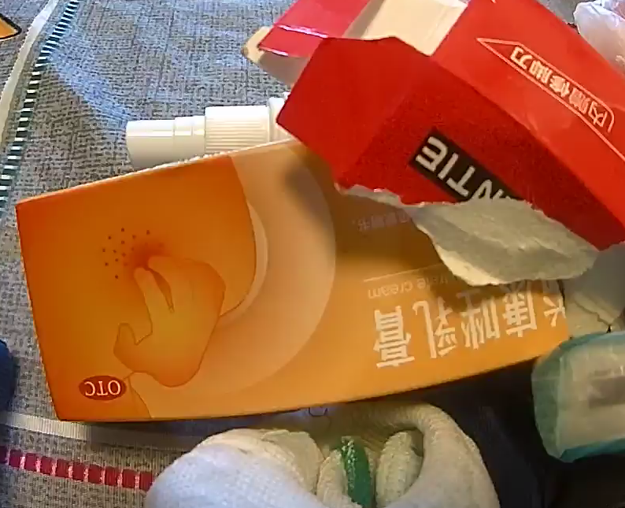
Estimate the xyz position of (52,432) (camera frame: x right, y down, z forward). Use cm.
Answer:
(-5.9, 4.4, 9.7)

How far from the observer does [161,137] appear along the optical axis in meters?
0.117

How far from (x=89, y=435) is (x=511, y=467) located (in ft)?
0.295

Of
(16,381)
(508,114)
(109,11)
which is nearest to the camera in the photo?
(508,114)

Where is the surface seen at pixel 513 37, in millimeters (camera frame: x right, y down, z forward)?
(34, -33, 68)

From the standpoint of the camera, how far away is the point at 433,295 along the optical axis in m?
0.079

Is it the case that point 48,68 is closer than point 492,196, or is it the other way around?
point 492,196

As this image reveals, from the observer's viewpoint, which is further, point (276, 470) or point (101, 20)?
point (101, 20)

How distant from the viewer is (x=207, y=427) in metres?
0.106

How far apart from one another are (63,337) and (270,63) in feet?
0.209

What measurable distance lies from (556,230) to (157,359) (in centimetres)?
7.1

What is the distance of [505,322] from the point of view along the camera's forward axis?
0.078m

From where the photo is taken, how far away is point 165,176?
0.083 metres

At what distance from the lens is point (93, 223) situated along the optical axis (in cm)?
8.3

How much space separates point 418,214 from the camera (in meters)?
0.071

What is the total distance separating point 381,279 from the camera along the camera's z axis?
0.264 feet

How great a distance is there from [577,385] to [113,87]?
0.159 meters

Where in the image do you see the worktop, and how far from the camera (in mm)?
(81, 7), 171 mm
